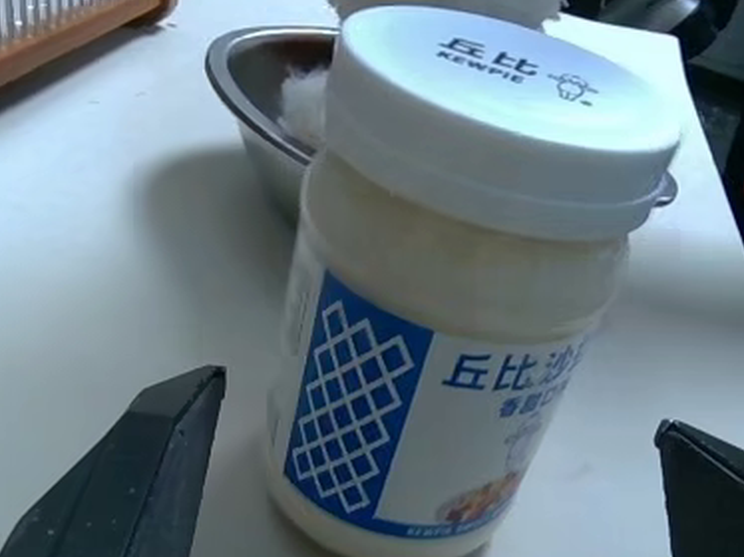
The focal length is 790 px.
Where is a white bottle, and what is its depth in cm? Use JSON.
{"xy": [484, 178], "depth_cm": 12.0}
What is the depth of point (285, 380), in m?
0.163
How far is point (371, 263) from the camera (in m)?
0.135
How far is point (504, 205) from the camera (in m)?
0.122
